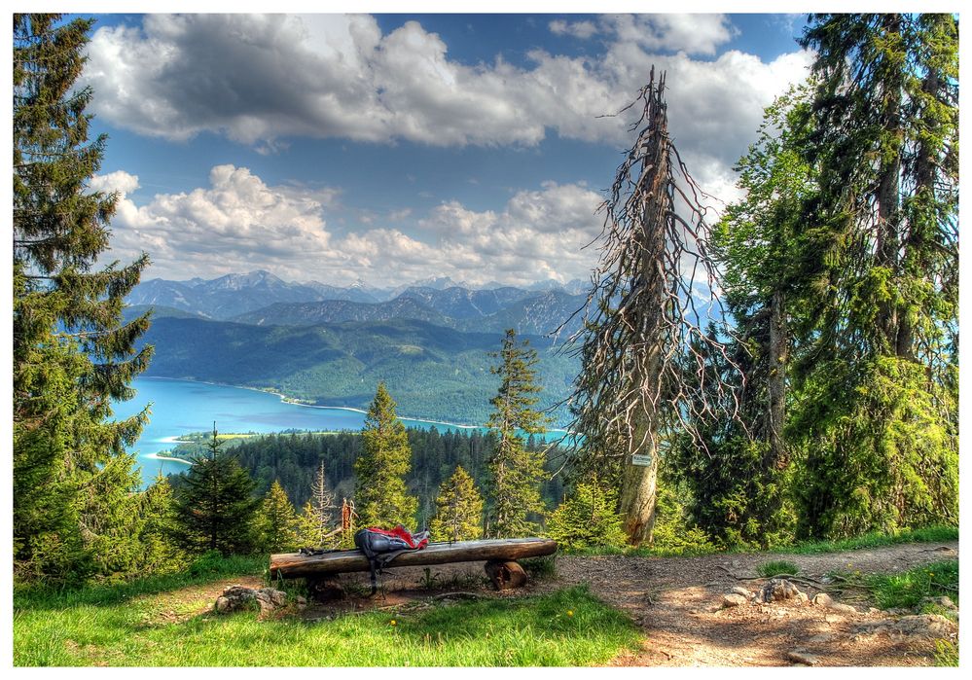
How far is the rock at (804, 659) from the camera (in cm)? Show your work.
Endpoints: (786, 656), (819, 661)
True size ≈ 23.2 cm
Apparent size = sqrt((819 - 786)^2 + (661 - 656)^2) = 33 px
Focal length ≈ 540 px
Depth = focal length * true size / apparent size = 540 * 23.2 / 33 = 379.6 cm
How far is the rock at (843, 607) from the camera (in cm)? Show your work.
Endpoints: (827, 606), (856, 612)
True size ≈ 26.3 cm
Apparent size = sqrt((856 - 827)^2 + (612 - 606)^2) = 30 px
Depth = focal length * true size / apparent size = 540 * 26.3 / 30 = 473.4 cm
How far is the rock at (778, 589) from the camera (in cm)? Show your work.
Endpoints: (761, 597), (801, 593)
True size ≈ 38.2 cm
Apparent size = sqrt((801 - 761)^2 + (597 - 593)^2) = 40 px
Depth = focal length * true size / apparent size = 540 * 38.2 / 40 = 515.7 cm
